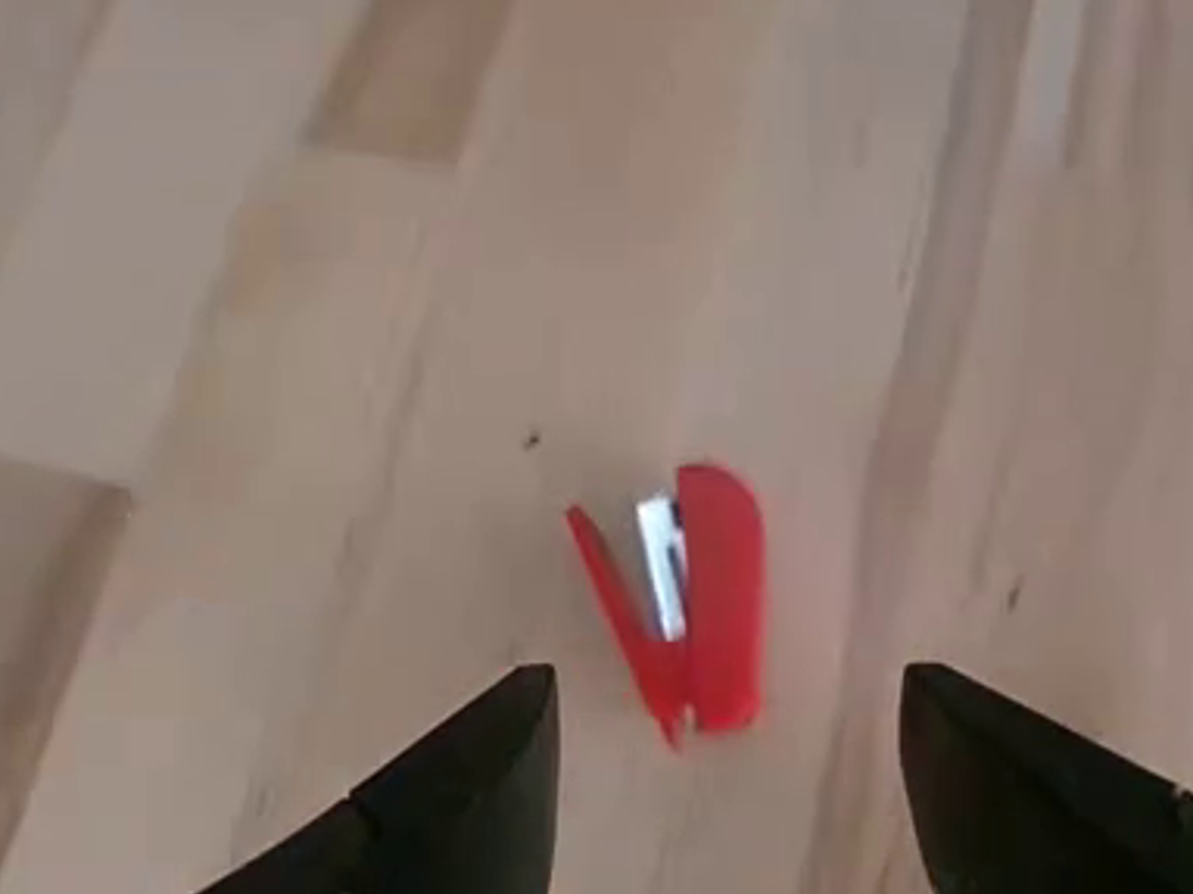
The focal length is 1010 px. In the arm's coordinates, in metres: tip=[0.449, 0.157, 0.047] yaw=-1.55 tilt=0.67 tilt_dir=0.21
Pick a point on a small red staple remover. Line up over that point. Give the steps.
Small red staple remover: at (696, 665)
Going straight down, the gripper lands at: (758, 741)
Offset right in the picture ≈ -0.008 m
Offset up in the picture ≈ 0.009 m
Picture right, in the arm's axes = (cos(yaw), sin(yaw)) = (cos(-1.55), sin(-1.55)) = (0.021, -1.000)
Picture up, in the arm's axes = (-sin(yaw), cos(yaw)) = (1.000, 0.021)
Move = offset right × picture right + offset up × picture up = -0.008 × (0.021, -1.000) + 0.009 × (1.000, 0.021) = (0.009, 0.008) m
Target = tip + move = (0.449, 0.157) + (0.009, 0.008) = (0.458, 0.165) m
Distance to move = √(0.009² + 0.008²) = 0.012 m
Lined up to begin with (within 0.02 m)? 0.012 < 0.02, so yes
